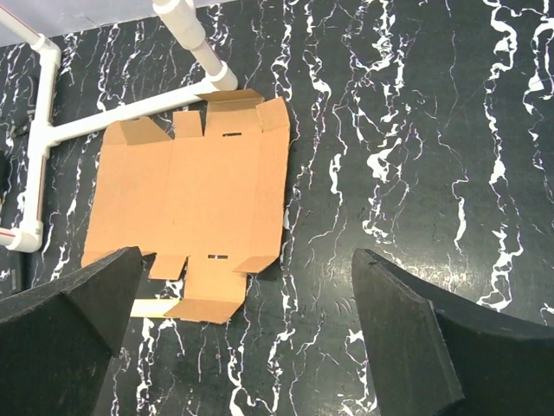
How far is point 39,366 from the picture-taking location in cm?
7.9

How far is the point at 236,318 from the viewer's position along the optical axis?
463 millimetres

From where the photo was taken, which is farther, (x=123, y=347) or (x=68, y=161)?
(x=68, y=161)

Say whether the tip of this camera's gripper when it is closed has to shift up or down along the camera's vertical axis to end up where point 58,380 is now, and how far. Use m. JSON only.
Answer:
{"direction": "down", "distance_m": 0.022}

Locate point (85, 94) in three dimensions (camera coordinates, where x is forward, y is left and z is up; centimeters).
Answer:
(66.5, 34.8, 20.5)

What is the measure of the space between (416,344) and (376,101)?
0.437 metres

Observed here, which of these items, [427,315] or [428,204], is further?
[428,204]

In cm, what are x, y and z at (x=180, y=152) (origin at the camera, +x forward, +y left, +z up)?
(55.8, 14.5, 8.2)

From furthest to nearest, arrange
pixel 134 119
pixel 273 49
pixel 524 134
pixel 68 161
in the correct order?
pixel 68 161, pixel 134 119, pixel 273 49, pixel 524 134

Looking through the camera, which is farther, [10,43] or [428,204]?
[10,43]

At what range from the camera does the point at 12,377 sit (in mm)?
70

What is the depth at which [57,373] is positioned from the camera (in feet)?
0.283

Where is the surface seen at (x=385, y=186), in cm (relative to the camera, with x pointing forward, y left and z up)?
(44.9, -12.8, 2.5)

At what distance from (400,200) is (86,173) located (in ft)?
1.615

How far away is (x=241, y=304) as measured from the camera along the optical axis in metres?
0.466

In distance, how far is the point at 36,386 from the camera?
7.8cm

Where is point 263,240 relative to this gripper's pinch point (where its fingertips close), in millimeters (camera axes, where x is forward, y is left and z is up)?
(323, 4, -22)

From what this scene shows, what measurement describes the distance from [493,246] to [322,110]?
26.0cm

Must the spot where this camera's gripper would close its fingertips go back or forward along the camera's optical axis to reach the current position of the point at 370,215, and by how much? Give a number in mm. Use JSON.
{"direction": "forward", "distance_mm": 297}

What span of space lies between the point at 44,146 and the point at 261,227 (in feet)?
1.424

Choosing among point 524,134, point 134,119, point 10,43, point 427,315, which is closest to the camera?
point 427,315

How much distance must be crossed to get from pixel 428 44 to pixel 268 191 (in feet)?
0.900

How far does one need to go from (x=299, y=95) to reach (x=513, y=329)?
487 millimetres

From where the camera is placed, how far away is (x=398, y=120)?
18.34 inches

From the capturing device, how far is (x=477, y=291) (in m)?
0.390

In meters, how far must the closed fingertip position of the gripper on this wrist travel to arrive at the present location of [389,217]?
0.323

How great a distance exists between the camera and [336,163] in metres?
0.476
